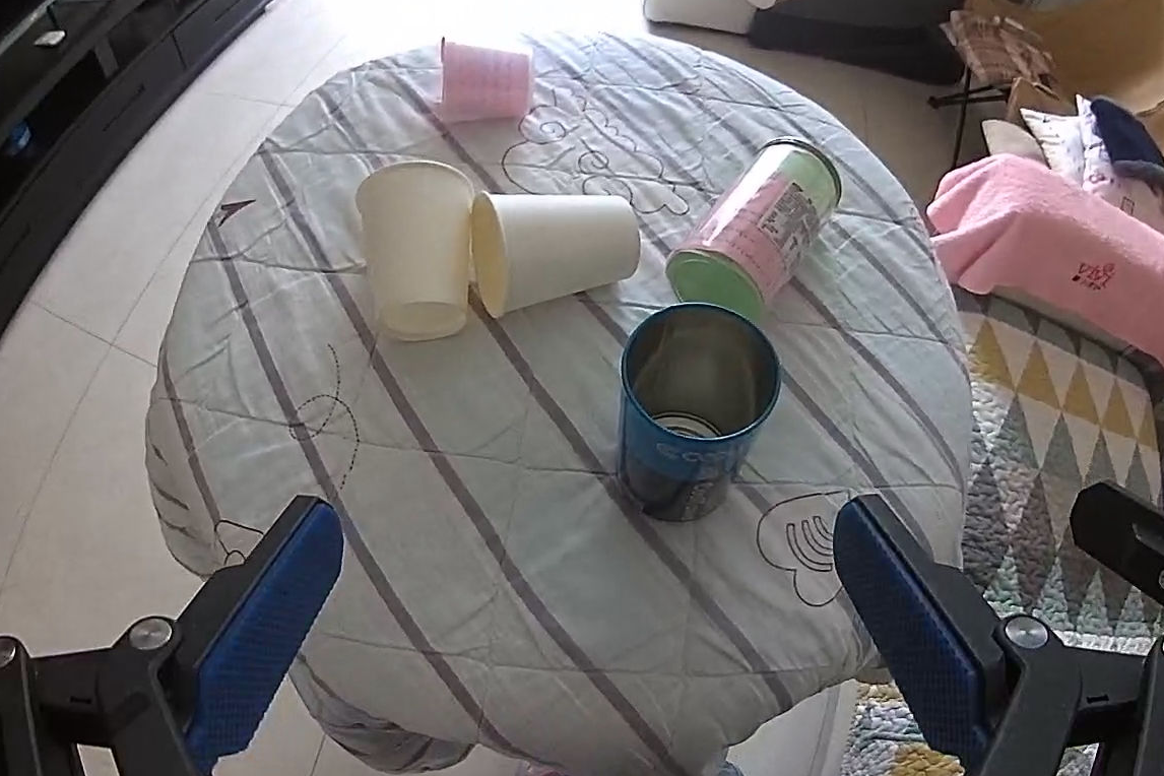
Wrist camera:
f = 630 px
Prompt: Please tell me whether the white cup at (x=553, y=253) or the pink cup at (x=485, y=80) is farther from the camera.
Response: The pink cup

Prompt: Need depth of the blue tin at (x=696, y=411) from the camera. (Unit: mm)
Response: About 305 millimetres

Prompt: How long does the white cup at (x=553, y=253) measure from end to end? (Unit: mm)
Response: About 96 millimetres

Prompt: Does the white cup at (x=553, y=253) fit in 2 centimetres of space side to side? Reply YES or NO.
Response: NO

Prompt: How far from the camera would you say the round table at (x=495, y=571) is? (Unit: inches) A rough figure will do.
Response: About 12 inches

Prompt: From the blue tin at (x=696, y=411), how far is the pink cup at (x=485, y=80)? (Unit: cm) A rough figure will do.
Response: About 28 centimetres

